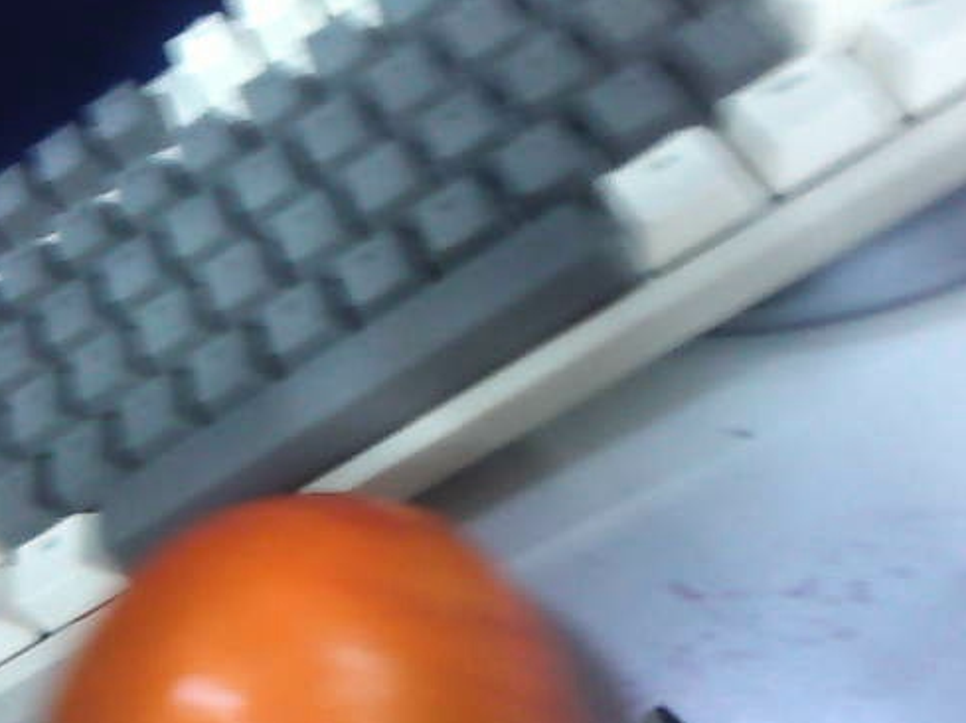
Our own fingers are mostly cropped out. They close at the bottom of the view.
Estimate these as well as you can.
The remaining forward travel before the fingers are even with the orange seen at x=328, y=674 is 10 mm.
